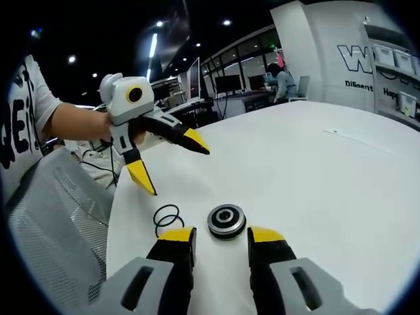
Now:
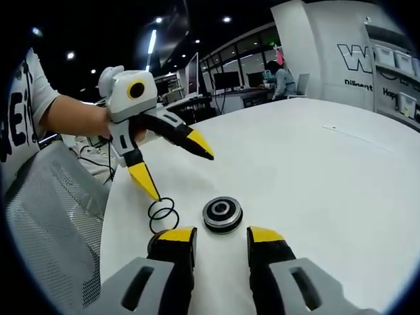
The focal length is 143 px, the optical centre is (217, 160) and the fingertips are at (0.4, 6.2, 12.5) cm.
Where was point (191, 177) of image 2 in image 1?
[194, 183]
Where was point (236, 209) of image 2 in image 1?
[239, 216]
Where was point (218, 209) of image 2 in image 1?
[222, 216]
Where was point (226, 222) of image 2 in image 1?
[230, 229]
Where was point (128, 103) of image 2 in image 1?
[127, 106]
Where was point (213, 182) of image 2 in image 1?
[215, 187]
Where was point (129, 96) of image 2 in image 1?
[128, 100]
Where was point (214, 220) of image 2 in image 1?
[219, 227]
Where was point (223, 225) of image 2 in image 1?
[227, 232]
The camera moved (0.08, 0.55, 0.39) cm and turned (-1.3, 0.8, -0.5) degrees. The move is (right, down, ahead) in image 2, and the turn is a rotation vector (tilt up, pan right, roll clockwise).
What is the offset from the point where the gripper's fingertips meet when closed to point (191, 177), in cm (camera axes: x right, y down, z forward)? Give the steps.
Match in image 1: (194, 183)
Lens distortion: small
With the camera's turn undone = (194, 183) rotated by (1.3, -0.8, 0.5) degrees = (192, 180)
Parallax in y = 180 - 177 = 3 px, too small to triangulate
Depth by eye ~ 24.7 cm
Right of the camera ~ -4.7 cm
Down from the camera ~ 2.9 cm
From the fingertips = (right, down, depth) - fingertips = (-4.7, 2.9, 24.7) - (0.4, 6.2, 12.5) = (-5.1, -3.3, 12.2) cm
Between the fingers? no
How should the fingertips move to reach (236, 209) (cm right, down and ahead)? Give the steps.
Match in image 1: (239, 216)
Lens distortion: small
With the camera's turn undone = (239, 216) rotated by (1.3, -0.8, 0.5) degrees = (236, 212)
Parallax in y = 212 - 209 = 3 px, too small to triangulate
Depth by eye ~ 14.2 cm
Right of the camera = (x - centre x) * depth / focal length = (236 - 217) * 14.2 / 143 = 1.9 cm
Down from the camera = (y - centre y) * depth / focal length = (209 - 160) * 14.2 / 143 = 4.9 cm
From the fingertips = (right, down, depth) - fingertips = (1.9, 4.9, 14.2) - (0.4, 6.2, 12.5) = (1.5, -1.3, 1.7) cm
Between the fingers? no
